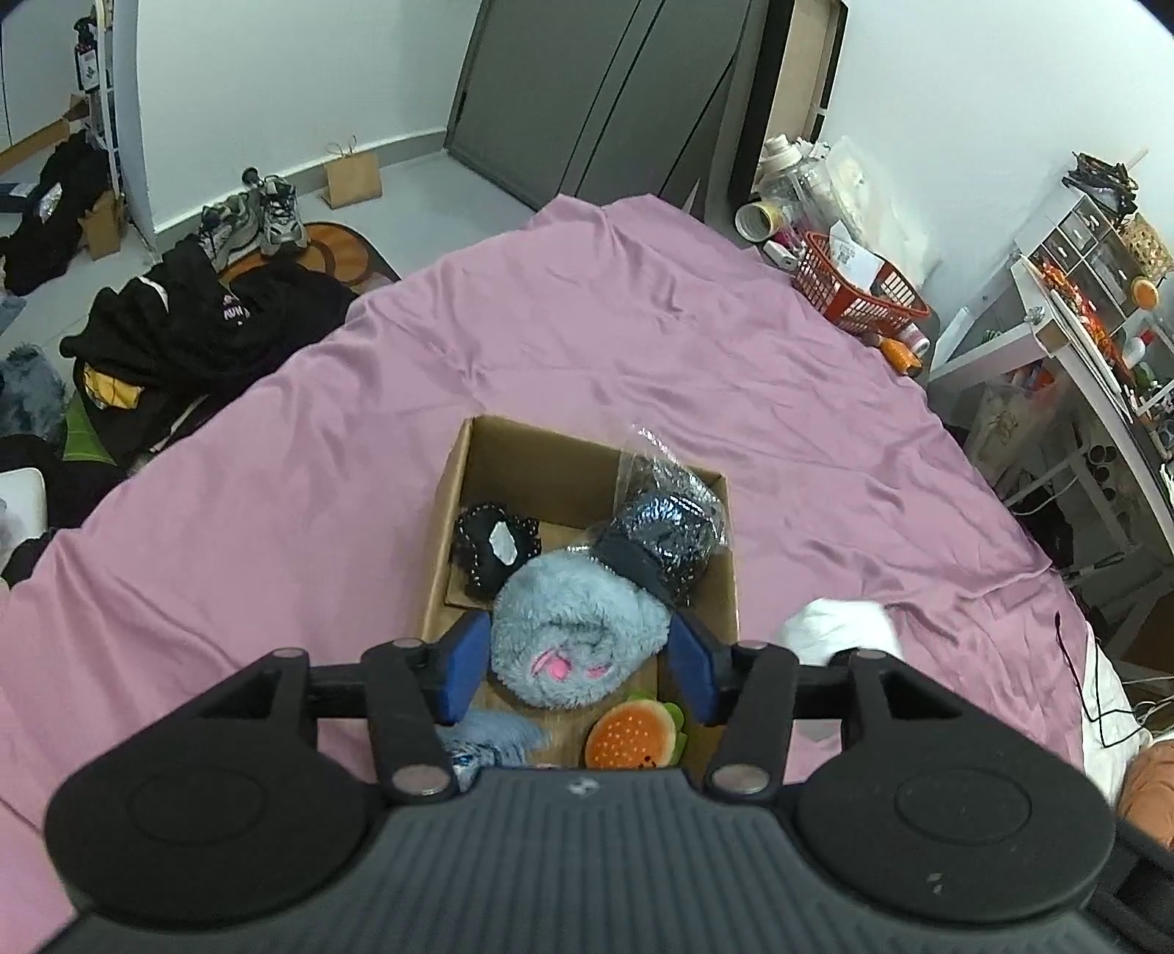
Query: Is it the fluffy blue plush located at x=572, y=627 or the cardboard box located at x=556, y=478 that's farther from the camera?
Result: The cardboard box
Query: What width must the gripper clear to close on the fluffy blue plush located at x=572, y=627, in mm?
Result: 84mm
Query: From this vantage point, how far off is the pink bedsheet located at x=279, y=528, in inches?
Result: 11.9in
